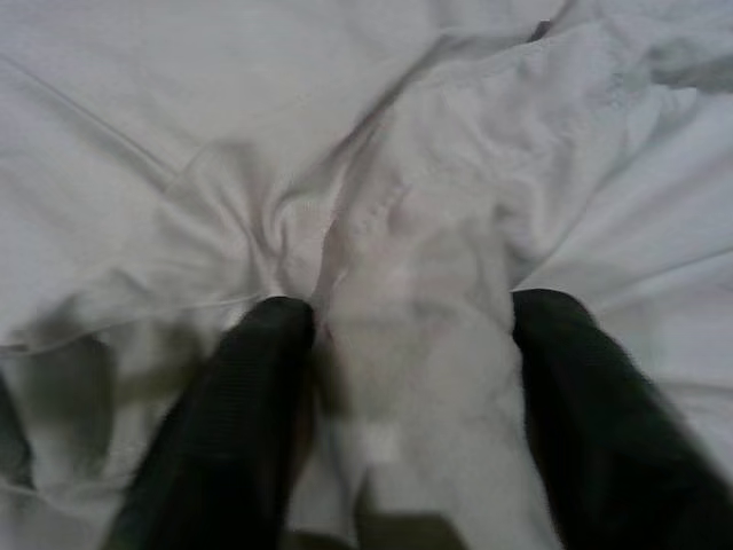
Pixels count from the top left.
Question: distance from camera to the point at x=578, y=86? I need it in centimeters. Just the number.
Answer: 10

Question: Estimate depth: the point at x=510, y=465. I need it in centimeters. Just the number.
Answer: 7

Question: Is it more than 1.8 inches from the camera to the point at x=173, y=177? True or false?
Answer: true

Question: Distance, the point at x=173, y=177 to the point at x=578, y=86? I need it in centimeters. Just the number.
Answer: 10

